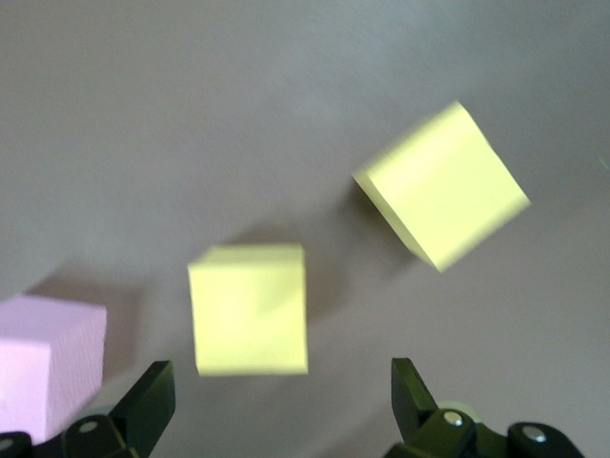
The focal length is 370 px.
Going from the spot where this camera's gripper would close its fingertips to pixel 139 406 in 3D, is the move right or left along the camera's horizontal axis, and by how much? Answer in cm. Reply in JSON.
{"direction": "left", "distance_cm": 4.3}

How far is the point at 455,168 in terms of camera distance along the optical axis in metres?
0.19

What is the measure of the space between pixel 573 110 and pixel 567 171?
40 millimetres

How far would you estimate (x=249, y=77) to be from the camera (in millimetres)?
239

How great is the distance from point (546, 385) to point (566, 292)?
7.3 centimetres

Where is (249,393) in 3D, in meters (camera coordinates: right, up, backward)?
(-0.043, -0.120, -0.270)

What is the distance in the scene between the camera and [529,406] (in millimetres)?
278

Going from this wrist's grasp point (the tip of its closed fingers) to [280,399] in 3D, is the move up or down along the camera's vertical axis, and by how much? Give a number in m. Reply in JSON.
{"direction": "down", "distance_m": 0.065}

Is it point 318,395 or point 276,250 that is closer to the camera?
point 276,250

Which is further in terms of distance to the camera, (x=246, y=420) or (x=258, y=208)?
(x=246, y=420)

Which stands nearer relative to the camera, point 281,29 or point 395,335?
point 281,29

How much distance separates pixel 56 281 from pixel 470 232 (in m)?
0.27

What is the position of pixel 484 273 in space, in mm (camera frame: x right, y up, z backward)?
(126, -30, -261)

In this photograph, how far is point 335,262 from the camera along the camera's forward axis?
259mm

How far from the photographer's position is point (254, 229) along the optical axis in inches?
10.01

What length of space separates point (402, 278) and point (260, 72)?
0.17 m

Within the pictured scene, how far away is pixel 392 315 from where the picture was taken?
0.27 metres

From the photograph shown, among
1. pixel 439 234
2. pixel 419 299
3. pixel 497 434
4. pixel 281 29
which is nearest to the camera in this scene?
pixel 497 434

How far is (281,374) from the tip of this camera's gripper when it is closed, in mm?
115

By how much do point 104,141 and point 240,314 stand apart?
0.15 m

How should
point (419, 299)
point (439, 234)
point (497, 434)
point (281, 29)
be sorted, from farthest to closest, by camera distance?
point (419, 299) → point (281, 29) → point (439, 234) → point (497, 434)

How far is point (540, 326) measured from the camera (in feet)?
0.88

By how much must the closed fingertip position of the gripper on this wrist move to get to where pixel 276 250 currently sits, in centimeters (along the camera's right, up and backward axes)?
(-0.9, 4.7, -7.9)

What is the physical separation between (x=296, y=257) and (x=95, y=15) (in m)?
0.20

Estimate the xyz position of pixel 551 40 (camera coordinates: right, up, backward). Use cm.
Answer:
(15.9, 12.3, -23.8)

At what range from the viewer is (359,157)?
0.25m

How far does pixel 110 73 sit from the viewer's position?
23.7 centimetres
